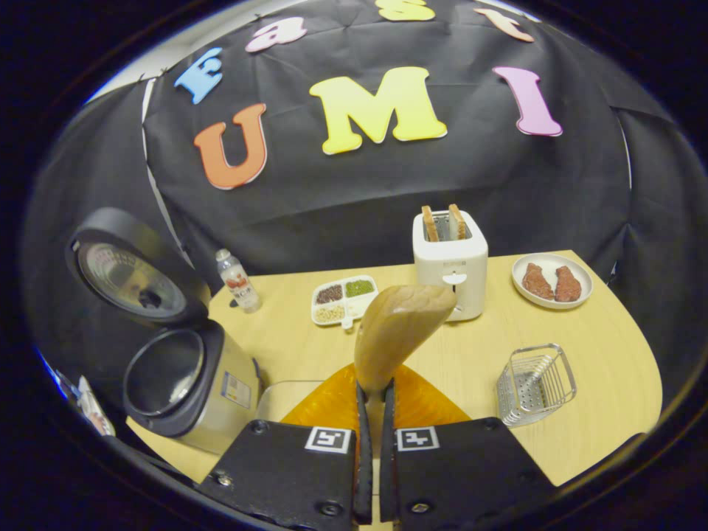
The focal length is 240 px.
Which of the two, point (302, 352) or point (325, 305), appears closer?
point (302, 352)

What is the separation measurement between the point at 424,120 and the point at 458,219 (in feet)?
1.252

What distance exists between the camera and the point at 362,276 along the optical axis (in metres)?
0.603

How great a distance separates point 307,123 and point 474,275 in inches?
25.43

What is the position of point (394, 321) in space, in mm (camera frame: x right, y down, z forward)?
(14, 22, 79)

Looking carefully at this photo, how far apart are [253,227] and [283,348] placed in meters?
0.499

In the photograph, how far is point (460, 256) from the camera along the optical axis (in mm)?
333

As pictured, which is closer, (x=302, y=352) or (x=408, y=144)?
(x=302, y=352)

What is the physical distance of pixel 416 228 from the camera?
444 mm

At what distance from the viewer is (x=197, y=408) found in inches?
6.52

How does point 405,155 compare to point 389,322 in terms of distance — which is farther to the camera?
point 405,155

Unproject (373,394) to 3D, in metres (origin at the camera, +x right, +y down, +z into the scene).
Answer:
(0.009, 0.073, 0.101)

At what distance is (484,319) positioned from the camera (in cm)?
38.3

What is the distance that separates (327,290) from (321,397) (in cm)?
49.0

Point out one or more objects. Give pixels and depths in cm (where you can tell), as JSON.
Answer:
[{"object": "rice cooker", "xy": [189, 383], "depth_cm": 18.7}, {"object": "counter", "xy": [602, 383]}, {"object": "wooden spoon", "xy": [400, 332], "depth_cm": 8.1}, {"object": "clear rice container", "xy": [282, 398]}, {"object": "wire chopstick holder", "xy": [535, 383]}, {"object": "small bottle", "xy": [237, 280], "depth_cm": 52.8}]

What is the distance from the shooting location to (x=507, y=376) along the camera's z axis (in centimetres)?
22.1

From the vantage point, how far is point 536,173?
49.0cm

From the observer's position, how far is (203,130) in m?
0.550
